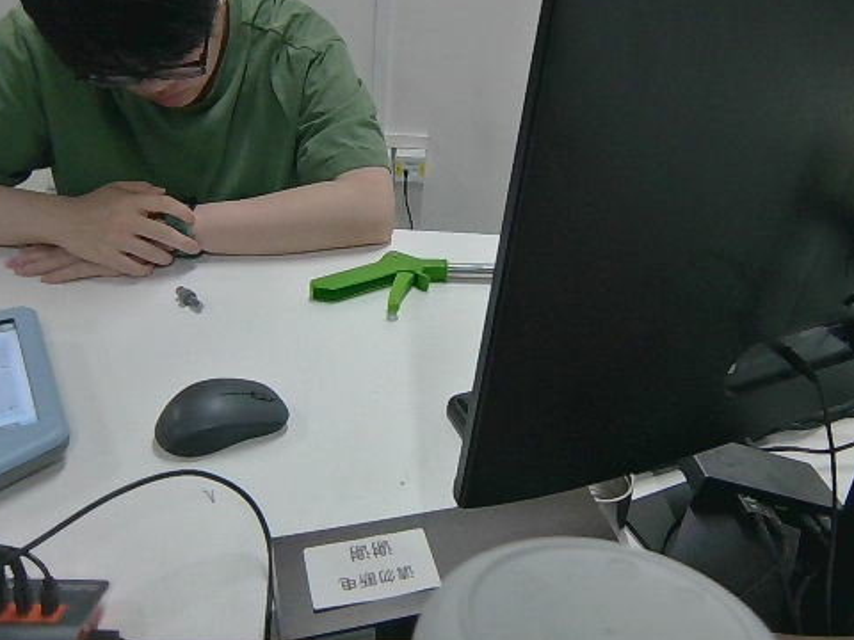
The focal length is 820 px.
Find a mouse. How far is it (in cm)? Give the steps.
Location: (214, 415)
Opposite edges: (207, 380), (228, 444)
Size in the image = √((228 − 207)² + (444 − 380)²) = 67 px
Actual size ≈ 5.9 cm
Distance from the camera = focal length × actual size ÷ size in the image = 820 × 5.9 ÷ 67 = 72.2 cm
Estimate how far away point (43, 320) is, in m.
0.827
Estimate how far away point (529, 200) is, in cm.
37.6
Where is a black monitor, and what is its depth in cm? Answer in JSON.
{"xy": [751, 137], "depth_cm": 41.6}
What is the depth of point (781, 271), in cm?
48.7
